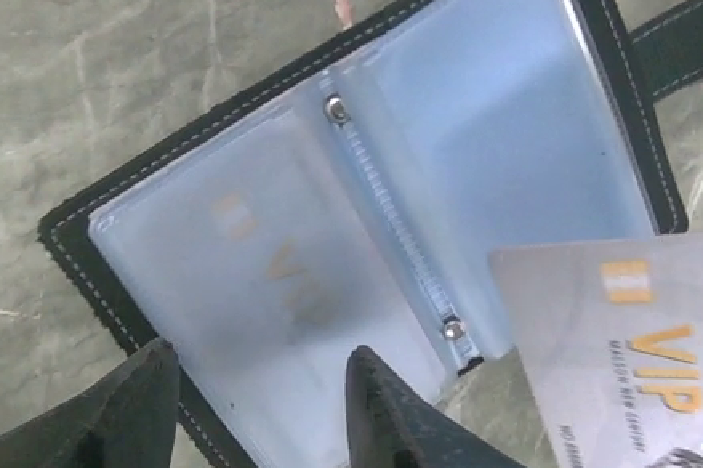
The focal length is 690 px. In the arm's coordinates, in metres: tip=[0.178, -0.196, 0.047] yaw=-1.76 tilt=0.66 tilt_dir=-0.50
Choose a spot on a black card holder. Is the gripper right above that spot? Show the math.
Black card holder: pixel (364, 159)
Where the gripper would land: (239, 310)
Gap right in the image ≈ 0.031 m
Gap up in the image ≈ 0.038 m
Image right, in the arm's axes = (cos(yaw), sin(yaw)) = (cos(-1.76), sin(-1.76)) = (-0.188, -0.982)
Image up, in the arm's axes = (-sin(yaw), cos(yaw)) = (0.982, -0.188)
Move = gap right × image right + gap up × image up = 0.031 × (-0.188, -0.982) + 0.038 × (0.982, -0.188) = (0.031, -0.038) m
Goal = tip + move = (0.178, -0.196) + (0.031, -0.038) = (0.209, -0.234) m
Distance to move = √(0.031² + (-0.038)²) = 0.049 m
Lined up (within 0.02 m)? 0.049 ≥ 0.02, so no
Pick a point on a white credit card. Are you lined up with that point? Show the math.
White credit card: pixel (628, 308)
Where the gripper would land: (239, 310)
Gap right in the image ≈ 0.071 m
Gap up in the image ≈ 0.014 m
Image right, in the arm's axes = (cos(yaw), sin(yaw)) = (cos(-1.76), sin(-1.76)) = (-0.188, -0.982)
Image up, in the arm's axes = (-sin(yaw), cos(yaw)) = (0.982, -0.188)
Move = gap right × image right + gap up × image up = 0.071 × (-0.188, -0.982) + 0.014 × (0.982, -0.188) = (0.000, -0.072) m
Goal = tip + move = (0.178, -0.196) + (0.000, -0.072) = (0.178, -0.268) m
Distance to move = √(0.000² + (-0.072)²) = 0.072 m
Lined up (within 0.02 m)? 0.072 ≥ 0.02, so no
